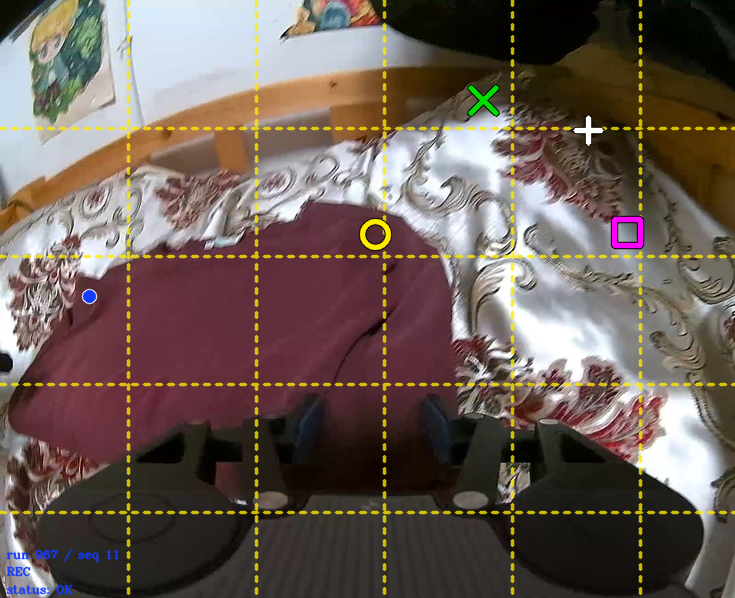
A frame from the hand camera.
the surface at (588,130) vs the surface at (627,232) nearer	The surface at (627,232).
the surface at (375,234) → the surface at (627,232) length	22.6 cm.
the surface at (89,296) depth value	30.1 cm.
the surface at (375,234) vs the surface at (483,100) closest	The surface at (375,234).
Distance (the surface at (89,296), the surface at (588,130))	60.0 cm.
